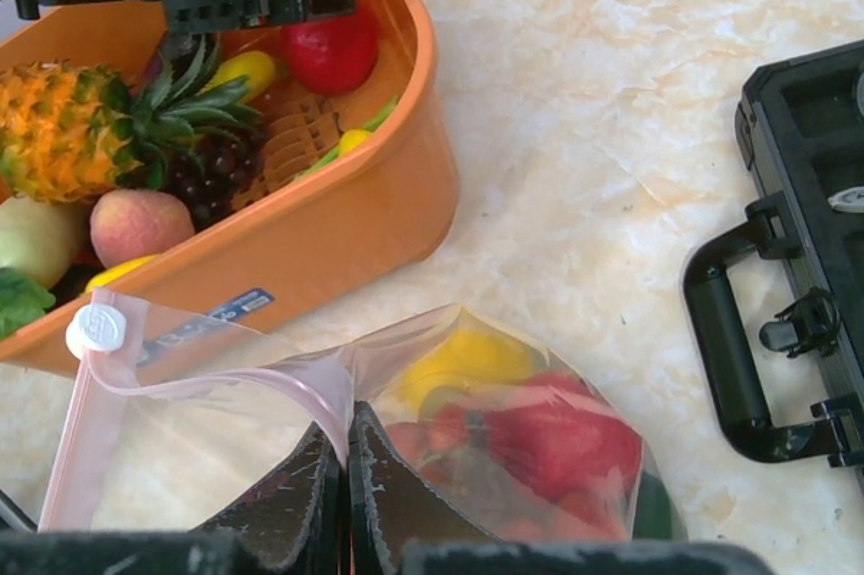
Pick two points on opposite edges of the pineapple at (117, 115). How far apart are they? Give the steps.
Real size ≈ 8.1 cm
Endpoints: (110, 68), (128, 186)
Apparent size = √((128 − 110)² + (186 − 68)²) = 119 px
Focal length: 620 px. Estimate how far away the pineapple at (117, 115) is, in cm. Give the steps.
Depth = focal length × real size / apparent size = 620 × 8.1 / 119 = 42.2 cm
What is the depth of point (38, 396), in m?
0.575
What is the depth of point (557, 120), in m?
0.480
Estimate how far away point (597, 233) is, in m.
0.438
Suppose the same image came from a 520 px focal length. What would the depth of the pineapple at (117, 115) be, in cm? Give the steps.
Depth = focal length × real size / apparent size = 520 × 8.1 / 119 = 35.4 cm
